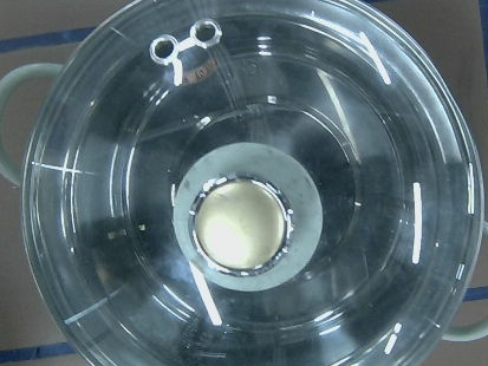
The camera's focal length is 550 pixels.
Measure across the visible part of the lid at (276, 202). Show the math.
Physical size ≈ 24.4 cm
Edge pixels: (24, 202), (481, 202)
Size in pixels = 481 − 24 = 457 px
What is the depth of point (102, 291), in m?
0.31
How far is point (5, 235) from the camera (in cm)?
42.8
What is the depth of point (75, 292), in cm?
30.1
